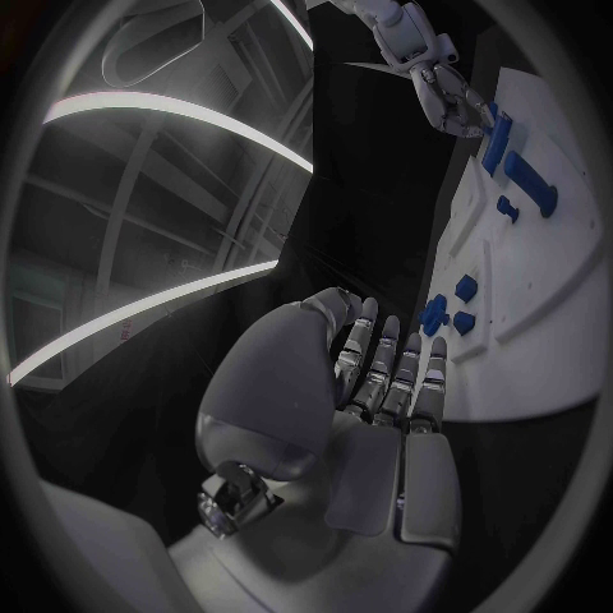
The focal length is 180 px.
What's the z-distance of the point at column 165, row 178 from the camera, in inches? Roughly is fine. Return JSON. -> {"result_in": 50}
